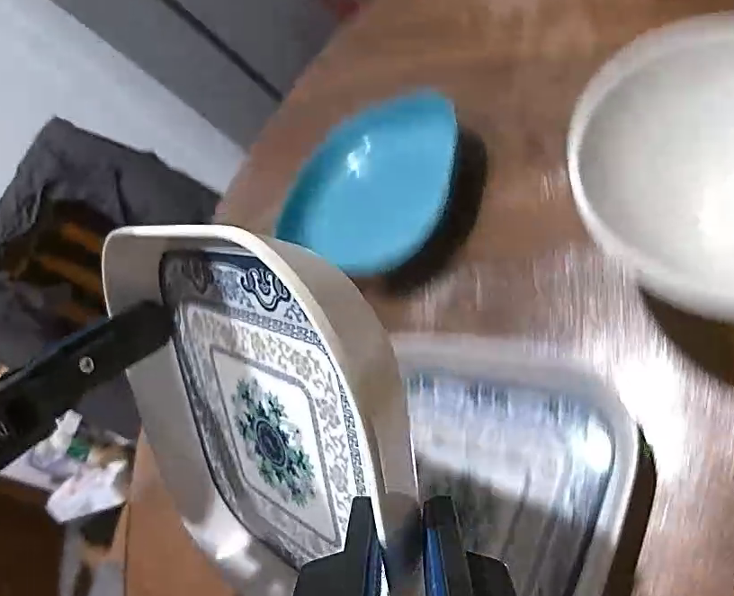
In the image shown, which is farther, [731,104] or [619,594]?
[731,104]

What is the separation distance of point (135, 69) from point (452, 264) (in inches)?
68.94

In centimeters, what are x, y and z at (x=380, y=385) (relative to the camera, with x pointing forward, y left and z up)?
(11.1, -0.3, -1.8)

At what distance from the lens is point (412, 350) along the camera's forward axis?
276 millimetres

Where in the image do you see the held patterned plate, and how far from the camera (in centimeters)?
[268,409], 17.3 centimeters

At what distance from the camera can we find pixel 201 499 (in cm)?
22.4

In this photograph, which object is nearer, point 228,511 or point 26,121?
point 228,511

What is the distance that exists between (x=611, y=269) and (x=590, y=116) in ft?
0.230

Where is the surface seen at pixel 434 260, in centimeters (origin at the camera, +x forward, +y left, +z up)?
(30.1, -3.6, 2.1)

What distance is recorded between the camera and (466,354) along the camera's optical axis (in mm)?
256

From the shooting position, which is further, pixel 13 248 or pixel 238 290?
pixel 13 248

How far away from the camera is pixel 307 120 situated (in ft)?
1.540

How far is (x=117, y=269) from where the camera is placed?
7.78 inches

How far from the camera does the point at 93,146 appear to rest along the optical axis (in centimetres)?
86.3

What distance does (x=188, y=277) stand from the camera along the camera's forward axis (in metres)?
0.184

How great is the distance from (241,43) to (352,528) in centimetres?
146.6

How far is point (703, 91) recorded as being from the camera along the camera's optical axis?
0.666 ft

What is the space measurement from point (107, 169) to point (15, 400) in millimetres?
874
